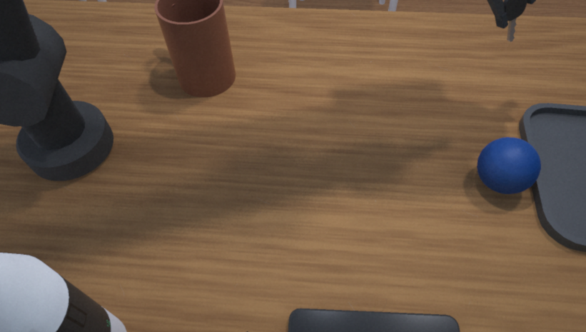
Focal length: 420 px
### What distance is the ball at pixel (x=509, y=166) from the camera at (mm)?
411

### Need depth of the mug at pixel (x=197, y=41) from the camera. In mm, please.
470

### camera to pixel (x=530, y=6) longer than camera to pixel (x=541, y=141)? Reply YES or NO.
YES

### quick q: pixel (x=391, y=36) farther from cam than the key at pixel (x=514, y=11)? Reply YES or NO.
YES

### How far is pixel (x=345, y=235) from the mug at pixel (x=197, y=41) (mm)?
266

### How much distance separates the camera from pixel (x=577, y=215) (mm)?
433

